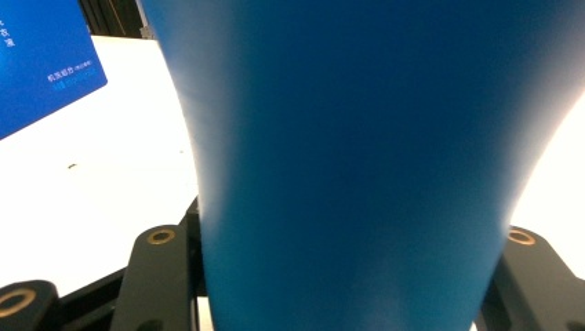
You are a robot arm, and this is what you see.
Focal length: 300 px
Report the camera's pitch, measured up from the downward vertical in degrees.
51
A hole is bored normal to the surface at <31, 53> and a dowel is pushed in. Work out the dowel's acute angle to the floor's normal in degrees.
87
